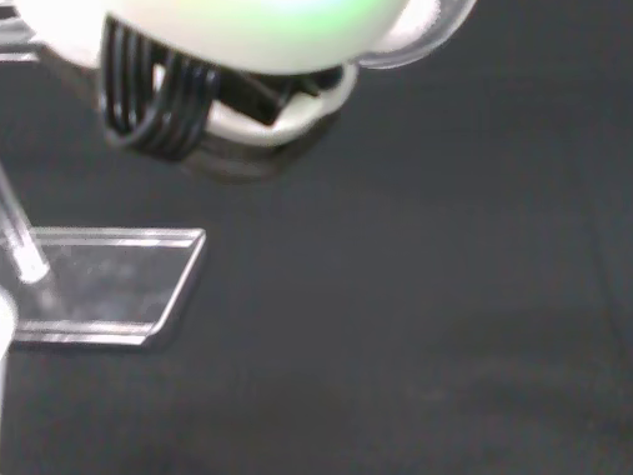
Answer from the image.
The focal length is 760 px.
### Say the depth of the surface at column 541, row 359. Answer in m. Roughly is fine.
0.39

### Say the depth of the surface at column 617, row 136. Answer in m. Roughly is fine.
0.54

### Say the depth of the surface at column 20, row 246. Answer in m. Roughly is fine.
0.49

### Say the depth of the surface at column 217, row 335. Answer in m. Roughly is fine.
0.43

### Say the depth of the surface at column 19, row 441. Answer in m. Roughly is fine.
0.39

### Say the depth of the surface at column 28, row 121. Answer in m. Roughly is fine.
0.68

